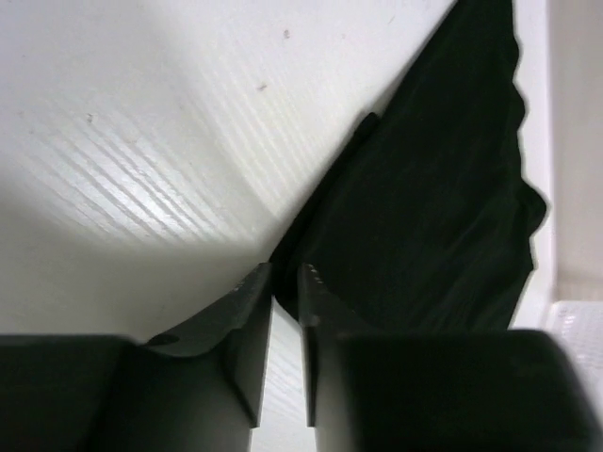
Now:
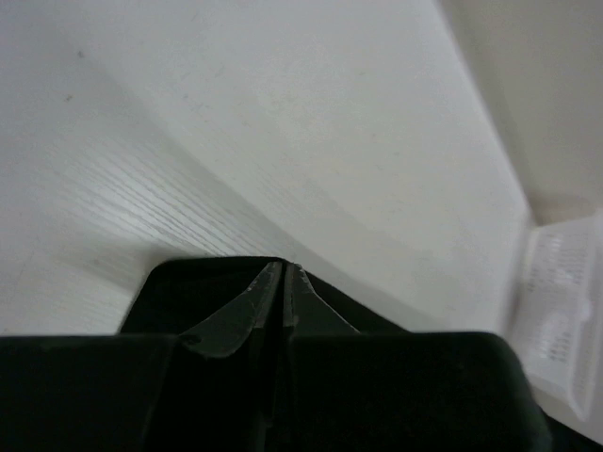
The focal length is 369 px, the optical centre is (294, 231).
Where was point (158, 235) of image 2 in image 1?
hidden
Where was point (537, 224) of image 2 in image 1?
[556, 297]
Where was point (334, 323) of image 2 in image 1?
on the gripper
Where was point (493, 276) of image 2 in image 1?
hidden
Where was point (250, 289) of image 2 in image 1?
on the gripper
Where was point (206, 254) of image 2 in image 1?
hidden
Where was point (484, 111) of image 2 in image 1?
[548, 178]
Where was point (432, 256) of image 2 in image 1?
hidden
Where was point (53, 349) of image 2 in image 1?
on the gripper
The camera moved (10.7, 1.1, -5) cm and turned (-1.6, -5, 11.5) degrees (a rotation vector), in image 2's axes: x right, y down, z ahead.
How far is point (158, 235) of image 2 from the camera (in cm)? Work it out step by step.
Match in image 1: hidden, so can't triangulate
Estimated depth ≈ 22.5 cm
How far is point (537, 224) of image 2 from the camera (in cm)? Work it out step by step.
Match in image 1: (556, 297)
Lens distortion: small
Corrected for the turn = (556, 297) rotated by (1.6, 5, -11.5) degrees = (614, 230)
Shift in x = 614 − 537 = 77 px
Pixels from centre = 614 − 294 = 320 px
Depth = (focal length × move right − pixels from centre × move ahead) ÷ shift = (369 × 10.7 − 320 × (-5)) ÷ 77 = (3948.3 − (-1600)) ÷ 77 = 5548.3 ÷ 77 = 72.1 cm
